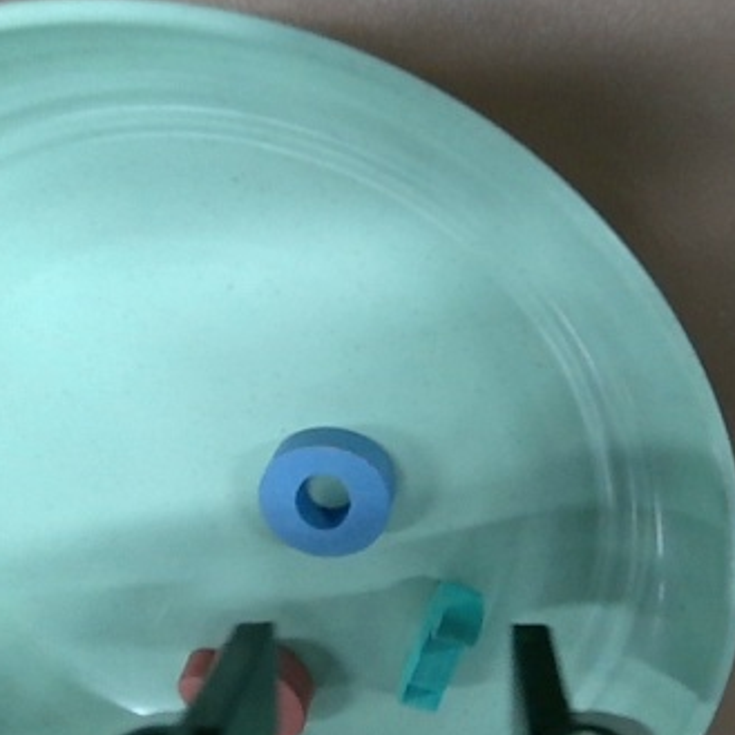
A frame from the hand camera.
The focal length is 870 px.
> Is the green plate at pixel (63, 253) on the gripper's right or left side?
In the photo, the green plate is found to the left of the gripper.
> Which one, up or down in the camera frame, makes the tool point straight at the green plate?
The gripper, to aim squarely at the green plate, must move in the image up.
